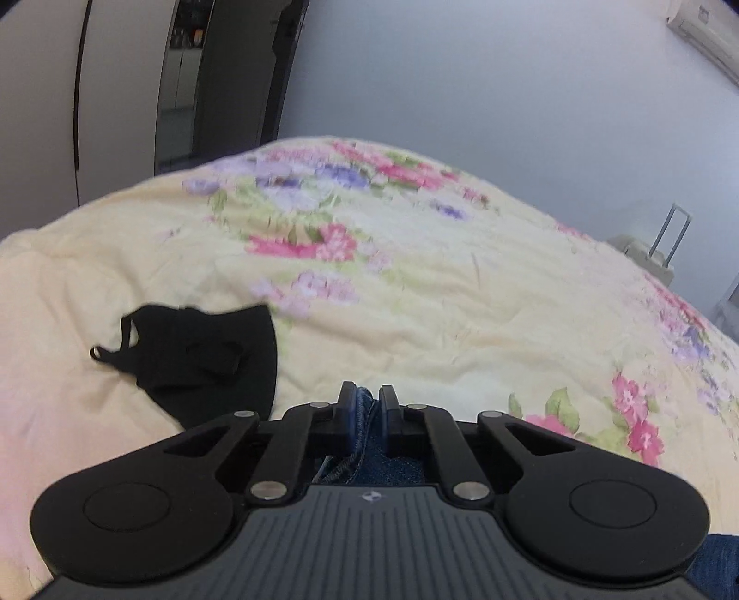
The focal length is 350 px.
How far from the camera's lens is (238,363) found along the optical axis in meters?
0.223

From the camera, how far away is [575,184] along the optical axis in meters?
1.551

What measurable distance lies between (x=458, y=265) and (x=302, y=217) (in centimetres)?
19.9

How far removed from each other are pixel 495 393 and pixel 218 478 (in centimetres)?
24.7

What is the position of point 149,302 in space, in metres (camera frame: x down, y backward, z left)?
(-0.004, -0.228, 0.173)

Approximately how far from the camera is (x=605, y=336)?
39.4 centimetres

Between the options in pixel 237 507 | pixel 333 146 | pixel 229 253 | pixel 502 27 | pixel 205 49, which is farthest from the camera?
pixel 205 49

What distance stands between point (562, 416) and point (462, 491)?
262 mm

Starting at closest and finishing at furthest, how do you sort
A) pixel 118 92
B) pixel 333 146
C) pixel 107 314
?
1. pixel 107 314
2. pixel 333 146
3. pixel 118 92

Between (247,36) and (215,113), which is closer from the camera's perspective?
(247,36)

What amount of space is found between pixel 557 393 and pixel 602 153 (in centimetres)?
178.9

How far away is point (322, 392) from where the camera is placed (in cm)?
23.3

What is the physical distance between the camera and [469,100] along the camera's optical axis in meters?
1.543

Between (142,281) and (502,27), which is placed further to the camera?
(502,27)

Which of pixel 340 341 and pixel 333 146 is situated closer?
pixel 340 341

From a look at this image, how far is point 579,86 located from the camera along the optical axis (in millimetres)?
1273

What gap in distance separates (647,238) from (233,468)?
2212 millimetres

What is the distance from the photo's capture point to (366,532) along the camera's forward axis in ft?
0.161

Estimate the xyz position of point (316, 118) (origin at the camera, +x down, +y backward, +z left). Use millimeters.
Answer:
(-1164, -1876, 340)

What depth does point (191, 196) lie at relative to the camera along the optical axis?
35.5cm

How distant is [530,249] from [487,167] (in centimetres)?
137.0

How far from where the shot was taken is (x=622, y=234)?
155.8 centimetres

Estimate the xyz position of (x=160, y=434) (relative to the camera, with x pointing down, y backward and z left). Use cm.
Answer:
(7.6, -16.7, 12.6)
